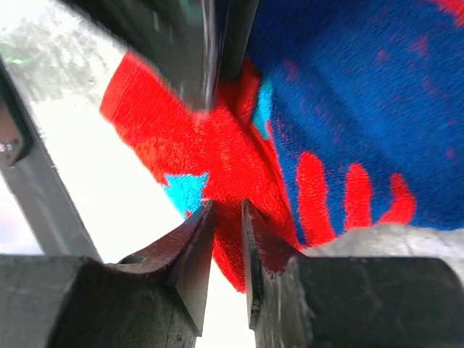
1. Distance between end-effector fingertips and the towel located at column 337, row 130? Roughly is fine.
Approx. 3 inches
